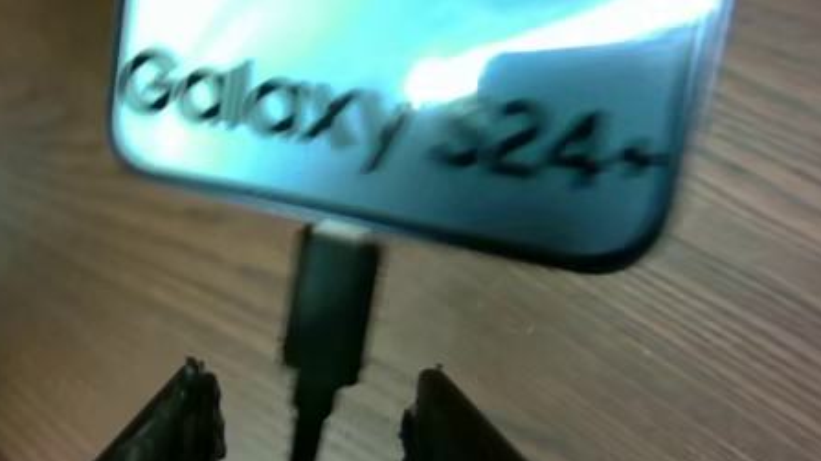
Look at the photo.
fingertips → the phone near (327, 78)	5.2 centimetres.
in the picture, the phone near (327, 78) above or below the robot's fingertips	Above.
